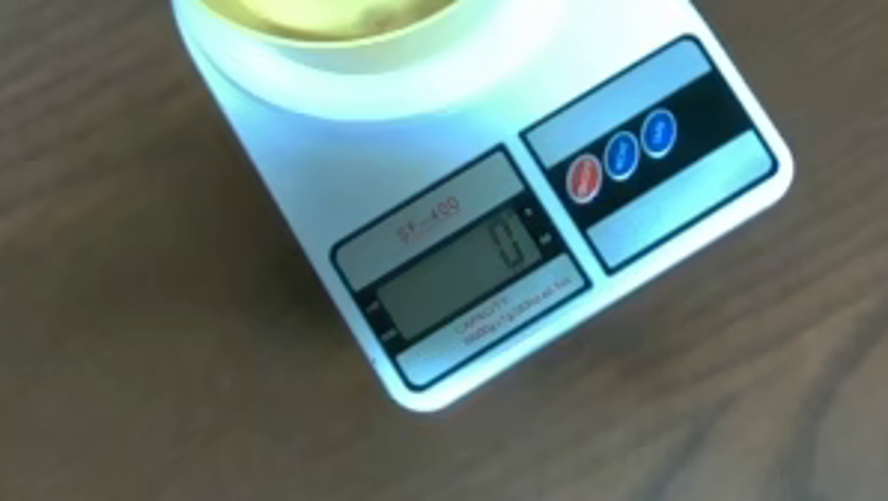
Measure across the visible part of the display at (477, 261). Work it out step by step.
Actual size ≈ 5.1 cm
Edge pixels: (391, 314), (526, 232)
Size in the image = √((526 − 391)² + (314 − 232)²) = 158 px
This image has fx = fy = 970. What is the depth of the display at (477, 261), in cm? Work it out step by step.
Depth = focal length × actual size ÷ size in the image = 970 × 5.1 ÷ 158 = 31.3 cm
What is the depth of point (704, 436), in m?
0.31
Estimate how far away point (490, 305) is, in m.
0.31
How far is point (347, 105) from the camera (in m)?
0.30
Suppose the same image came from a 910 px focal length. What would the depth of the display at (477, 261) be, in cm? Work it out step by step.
Depth = focal length × actual size ÷ size in the image = 910 × 5.1 ÷ 158 = 29.4 cm
